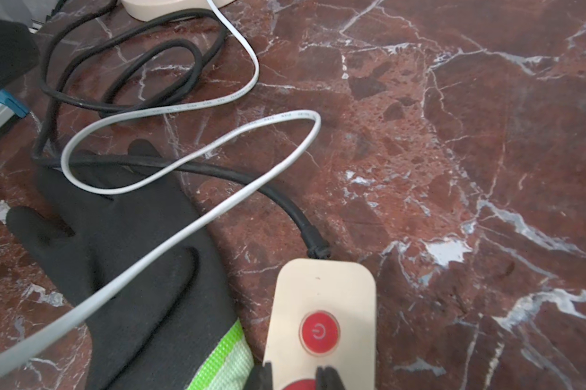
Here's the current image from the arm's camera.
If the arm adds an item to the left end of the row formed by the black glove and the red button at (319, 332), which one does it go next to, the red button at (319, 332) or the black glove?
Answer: The black glove.
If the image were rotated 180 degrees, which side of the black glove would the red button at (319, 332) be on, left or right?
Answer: Left.
